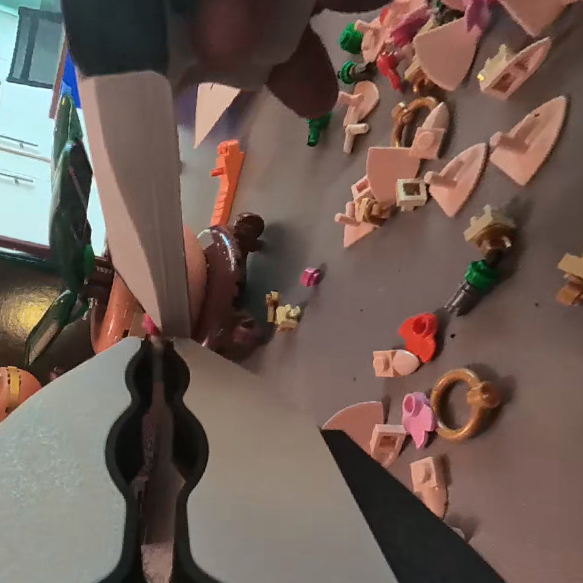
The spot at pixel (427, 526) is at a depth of 80 millimetres.
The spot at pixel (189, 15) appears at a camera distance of 98 millimetres.
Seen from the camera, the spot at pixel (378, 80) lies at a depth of 233 millimetres.
